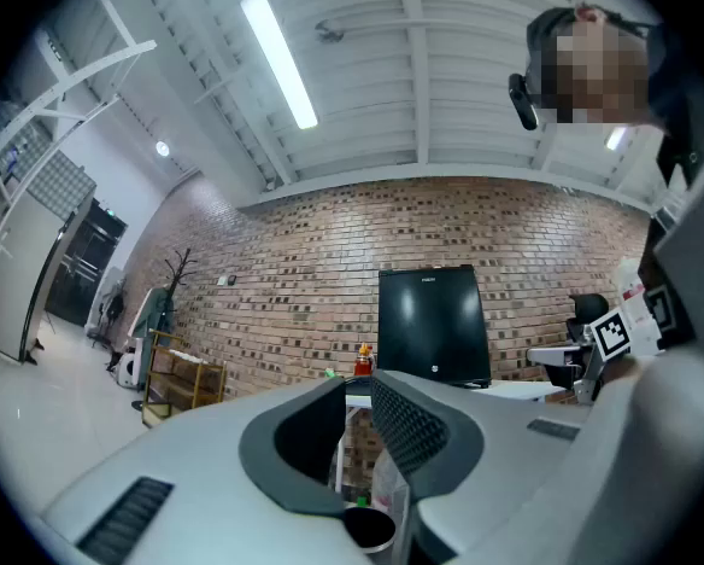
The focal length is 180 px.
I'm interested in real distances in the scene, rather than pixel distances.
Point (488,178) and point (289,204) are 2.03 metres apart.
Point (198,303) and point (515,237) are 2.83 metres apart.
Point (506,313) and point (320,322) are 1.18 metres apart.
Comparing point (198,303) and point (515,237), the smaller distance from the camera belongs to point (515,237).
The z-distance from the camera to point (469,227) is 1.20 metres.
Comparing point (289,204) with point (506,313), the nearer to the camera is point (506,313).
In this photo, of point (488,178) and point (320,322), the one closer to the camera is point (320,322).
